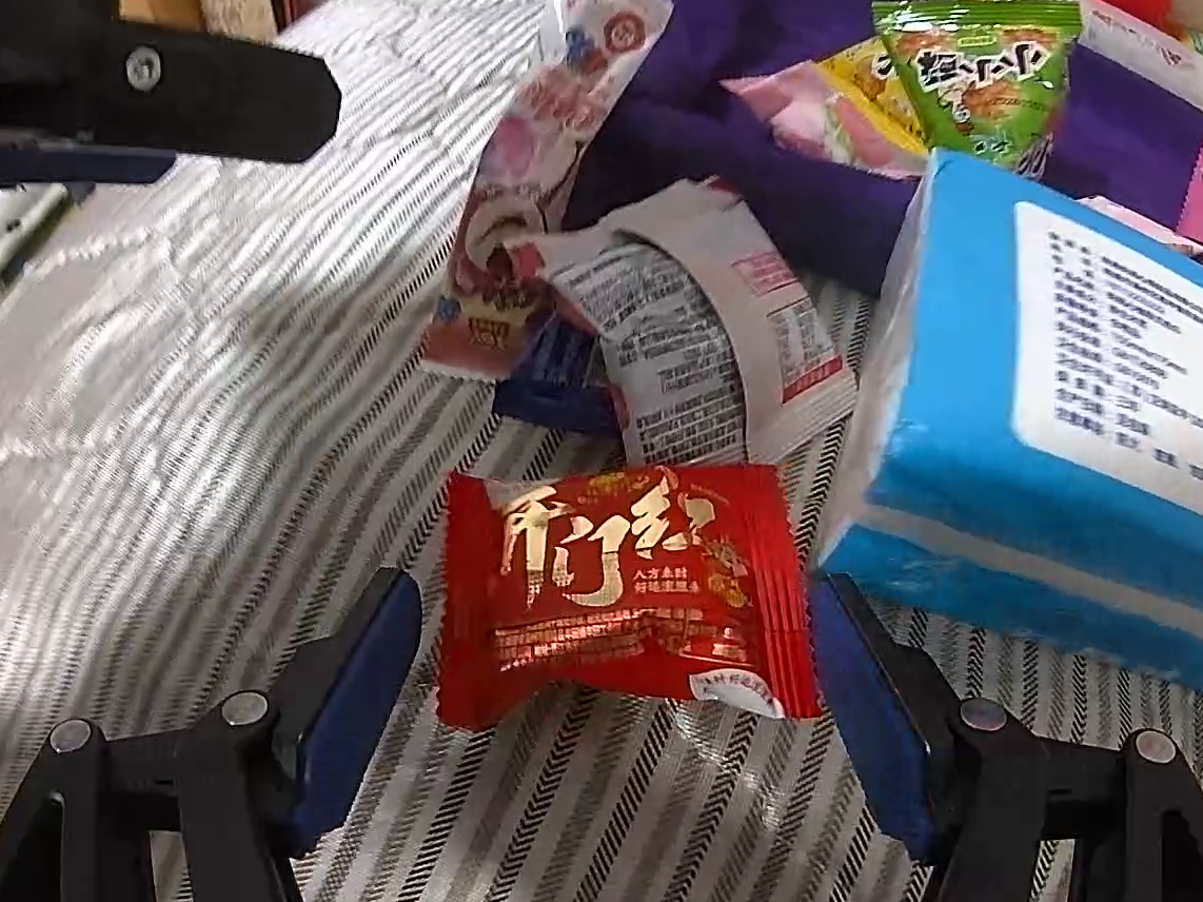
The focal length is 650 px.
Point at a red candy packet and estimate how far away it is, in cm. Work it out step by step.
Location: (632, 591)
Edges: (619, 471), (627, 694)
Size in pixels = √((627 - 619)² + (694 - 471)²) = 223 px
True size ≈ 4.0 cm
Depth = focal length × true size / size in pixels = 650 × 4.0 / 223 = 11.7 cm
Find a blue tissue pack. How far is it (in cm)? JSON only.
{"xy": [1117, 433], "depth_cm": 8.6}
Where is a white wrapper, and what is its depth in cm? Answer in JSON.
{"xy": [695, 328], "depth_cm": 12.9}
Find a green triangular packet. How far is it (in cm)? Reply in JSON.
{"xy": [980, 75], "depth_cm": 15.9}
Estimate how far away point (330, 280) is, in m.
0.191
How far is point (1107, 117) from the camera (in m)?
0.234
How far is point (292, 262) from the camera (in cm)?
19.6
